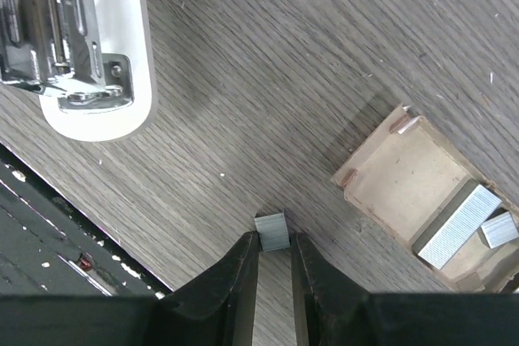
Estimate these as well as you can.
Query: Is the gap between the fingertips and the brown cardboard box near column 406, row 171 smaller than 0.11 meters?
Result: Yes
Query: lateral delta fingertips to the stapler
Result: Left 0.042 meters
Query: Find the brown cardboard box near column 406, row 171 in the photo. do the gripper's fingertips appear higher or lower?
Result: Lower
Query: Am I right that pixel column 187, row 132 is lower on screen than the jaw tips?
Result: No
